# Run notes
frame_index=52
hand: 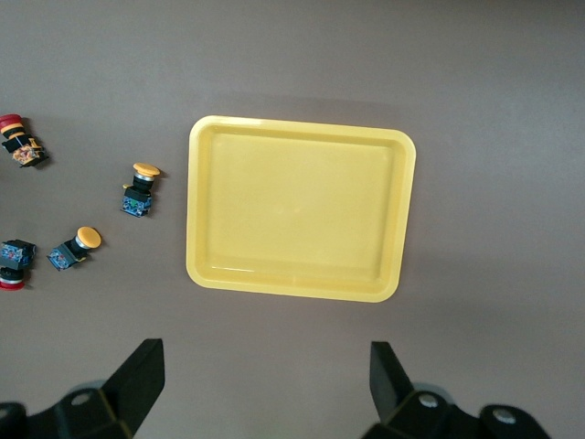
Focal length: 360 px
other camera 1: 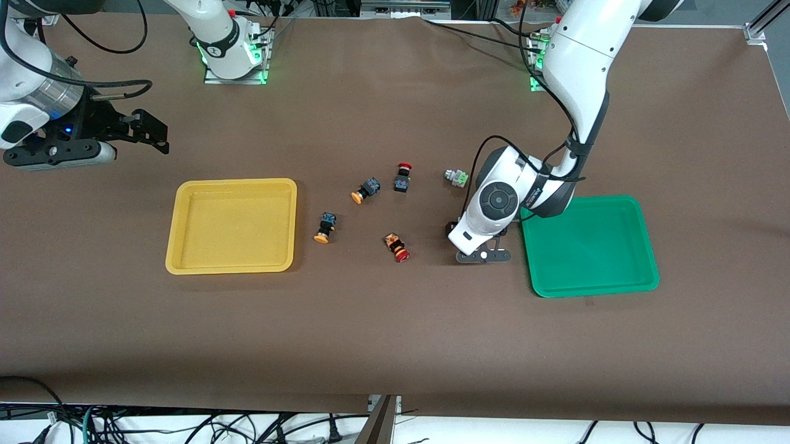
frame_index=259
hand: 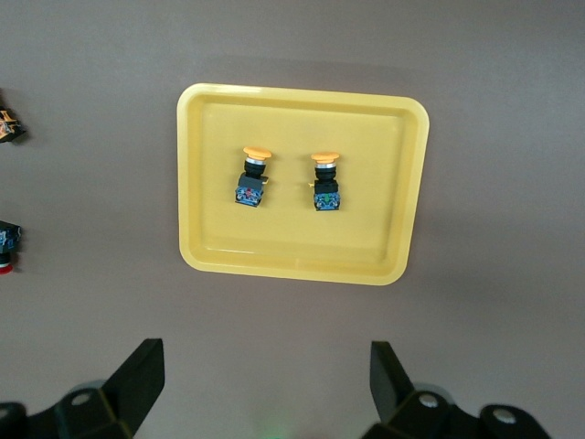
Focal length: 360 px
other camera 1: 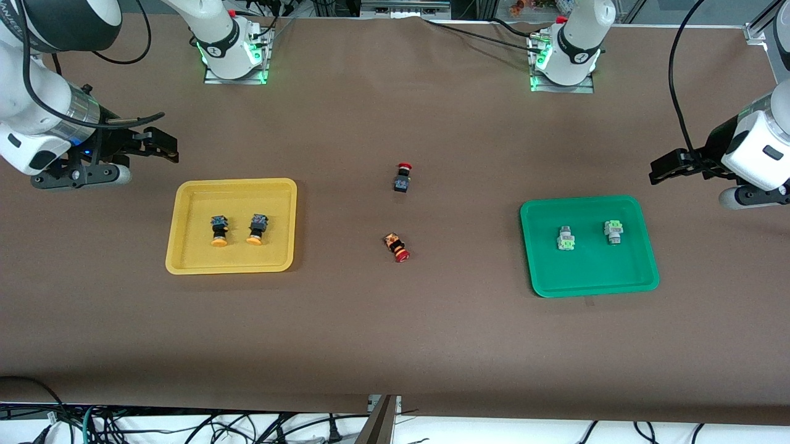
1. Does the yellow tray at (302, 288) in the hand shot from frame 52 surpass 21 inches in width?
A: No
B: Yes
A
